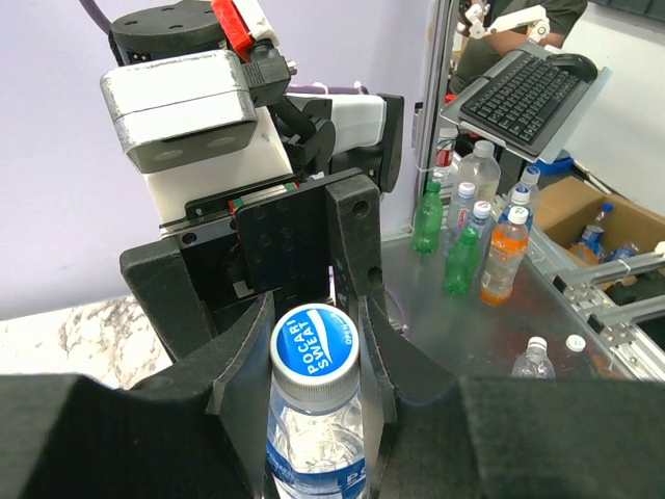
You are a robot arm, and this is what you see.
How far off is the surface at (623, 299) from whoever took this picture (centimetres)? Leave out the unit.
84.6
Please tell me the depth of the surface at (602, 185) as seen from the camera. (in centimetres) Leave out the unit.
239.8
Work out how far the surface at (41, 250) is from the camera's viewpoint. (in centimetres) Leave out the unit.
80.3
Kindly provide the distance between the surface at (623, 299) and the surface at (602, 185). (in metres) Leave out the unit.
1.903
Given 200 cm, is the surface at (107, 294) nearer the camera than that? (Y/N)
Y
